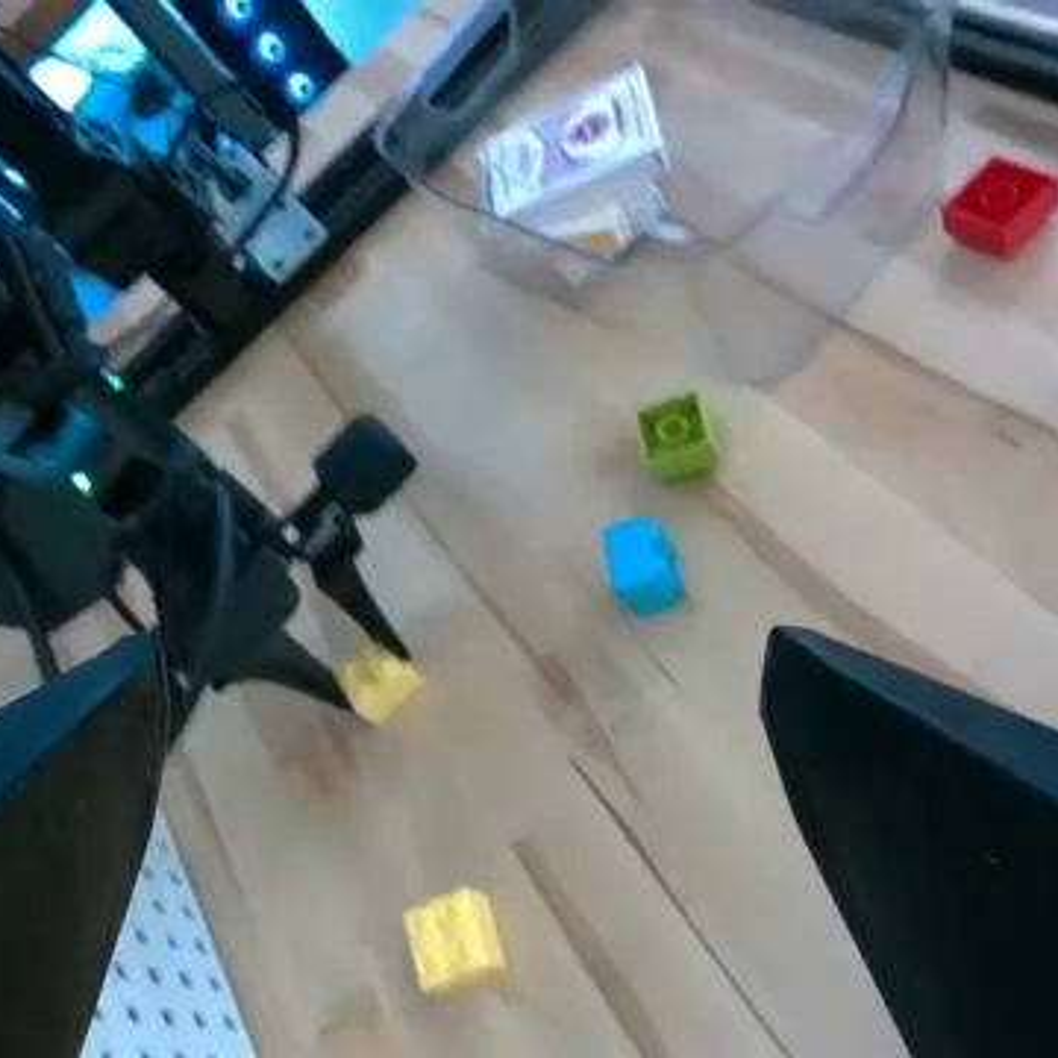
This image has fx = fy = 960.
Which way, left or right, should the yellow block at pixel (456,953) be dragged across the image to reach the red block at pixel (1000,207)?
right

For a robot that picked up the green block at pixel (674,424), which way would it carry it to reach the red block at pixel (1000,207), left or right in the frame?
right

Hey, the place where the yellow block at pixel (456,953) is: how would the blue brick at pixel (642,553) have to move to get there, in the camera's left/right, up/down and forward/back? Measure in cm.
8.0 centimetres to the left, 16.0 centimetres down, 2.4 centimetres back

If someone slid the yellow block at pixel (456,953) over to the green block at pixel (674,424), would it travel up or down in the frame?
up

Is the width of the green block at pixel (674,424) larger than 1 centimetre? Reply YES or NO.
YES

